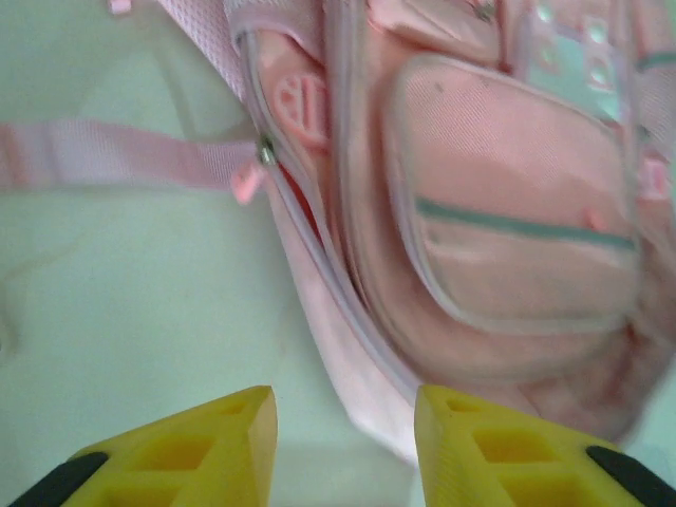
(1) Find the distance between the pink strap at (126, 157) and the point at (295, 293). Give it in cm. Tell me briefly.
Solution: About 10.5cm apart.
(2) Need depth of the pink strap at (126, 157) from the camera. Give it in cm. Tell me briefly.
Solution: 18.8cm.
(3) please estimate depth for the point at (10, 132)
Give it in cm. Answer in a sentence.
Solution: Its depth is about 16.7cm.
(4) Camera-to-point at (295, 293) range, in cm? Tell me briefly.
Solution: Estimated at 22.5cm.
